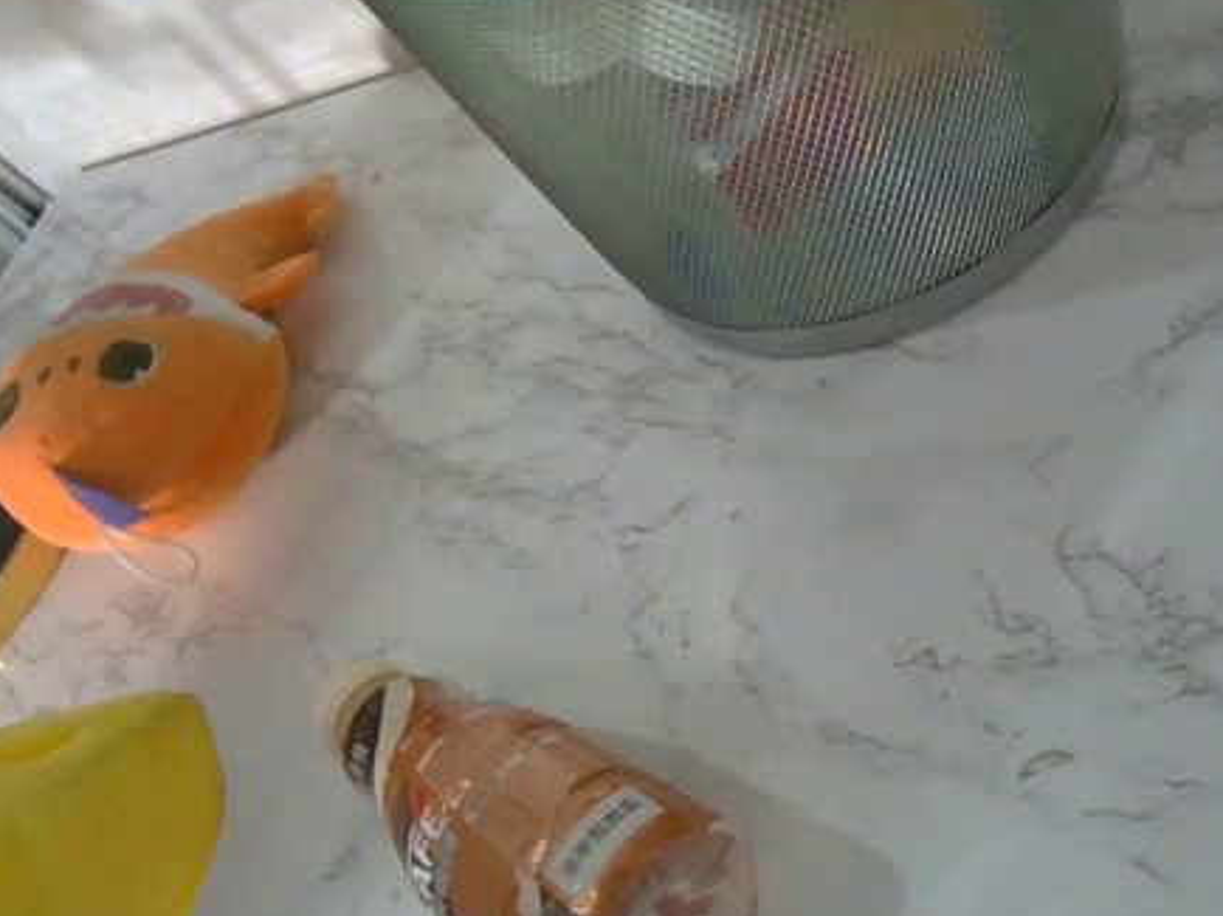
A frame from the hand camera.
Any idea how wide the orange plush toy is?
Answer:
4.0 inches wide.
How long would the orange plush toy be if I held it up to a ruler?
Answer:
About 6.7 inches, I think.
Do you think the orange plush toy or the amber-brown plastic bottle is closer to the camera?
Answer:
The amber-brown plastic bottle, it seems.
